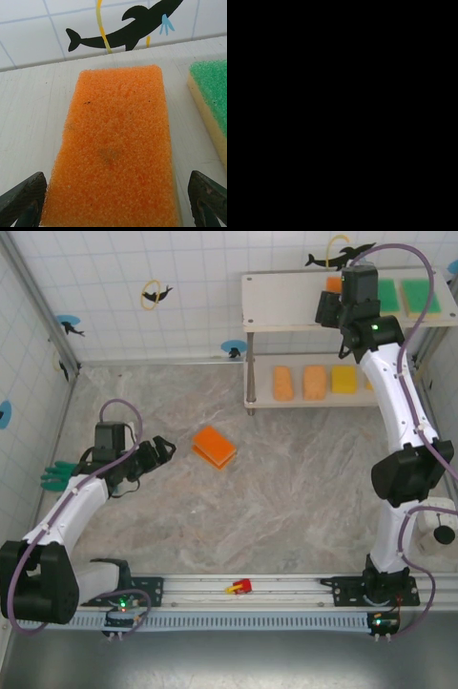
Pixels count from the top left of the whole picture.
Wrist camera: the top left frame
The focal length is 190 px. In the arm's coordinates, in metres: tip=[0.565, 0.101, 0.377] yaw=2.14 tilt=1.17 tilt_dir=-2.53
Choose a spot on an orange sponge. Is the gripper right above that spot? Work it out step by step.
Orange sponge: at (114, 137)
Spot straight below the gripper: (117, 181)
Gap right in the image ~ -0.001 m
Gap up in the image ~ 0.023 m
Image right, in the arm's axes = (cos(yaw), sin(yaw)) = (cos(2.14), sin(2.14)) = (-0.539, 0.842)
Image up, in the arm's axes = (-sin(yaw), cos(yaw)) = (-0.842, -0.539)
Move = gap right * image right + gap up * image up = -0.001 * (-0.539, 0.842) + 0.023 * (-0.842, -0.539) = (-0.019, -0.013) m
Target = tip + move = (0.565, 0.101) + (-0.019, -0.013) = (0.546, 0.088) m
Distance to move = sqrt((-0.019)**2 + (-0.013)**2) = 0.023 m
Lined up (within 0.02 m)? 0.023 >= 0.02, so no
